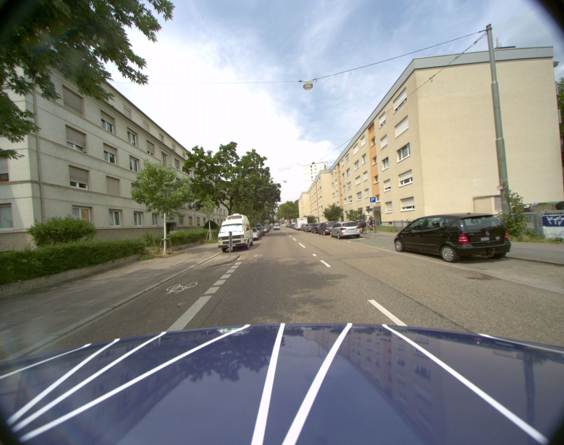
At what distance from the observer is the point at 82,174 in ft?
52.2

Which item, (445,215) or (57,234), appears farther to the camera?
(445,215)

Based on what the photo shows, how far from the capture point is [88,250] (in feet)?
26.8

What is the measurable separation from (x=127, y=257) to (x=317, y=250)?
10.2 meters

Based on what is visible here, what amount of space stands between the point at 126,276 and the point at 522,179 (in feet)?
100

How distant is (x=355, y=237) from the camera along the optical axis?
17825 mm

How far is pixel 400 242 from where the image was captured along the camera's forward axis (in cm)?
887

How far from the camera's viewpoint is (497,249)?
18.9 feet

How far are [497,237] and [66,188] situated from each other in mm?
23743

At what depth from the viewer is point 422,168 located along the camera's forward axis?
18.3m

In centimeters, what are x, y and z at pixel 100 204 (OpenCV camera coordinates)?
(-1575, -178, 1710)

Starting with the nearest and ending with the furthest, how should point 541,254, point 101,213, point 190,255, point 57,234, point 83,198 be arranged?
1. point 541,254
2. point 57,234
3. point 190,255
4. point 83,198
5. point 101,213

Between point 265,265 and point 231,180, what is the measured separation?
19332 mm

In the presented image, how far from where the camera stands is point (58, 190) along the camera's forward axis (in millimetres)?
13818

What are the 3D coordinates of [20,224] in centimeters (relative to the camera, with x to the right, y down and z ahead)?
(-1635, 2, 1231)

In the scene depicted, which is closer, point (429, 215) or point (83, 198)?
point (83, 198)

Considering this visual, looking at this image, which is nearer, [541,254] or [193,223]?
[541,254]

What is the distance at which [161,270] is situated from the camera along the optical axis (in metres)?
8.65

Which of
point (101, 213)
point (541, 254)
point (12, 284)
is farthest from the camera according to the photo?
point (101, 213)

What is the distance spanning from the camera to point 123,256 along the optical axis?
10.3m

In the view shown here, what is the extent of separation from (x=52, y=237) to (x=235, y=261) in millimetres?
8846

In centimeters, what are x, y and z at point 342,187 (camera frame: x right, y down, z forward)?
(1349, -841, 4491)

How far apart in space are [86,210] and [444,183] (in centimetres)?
3103
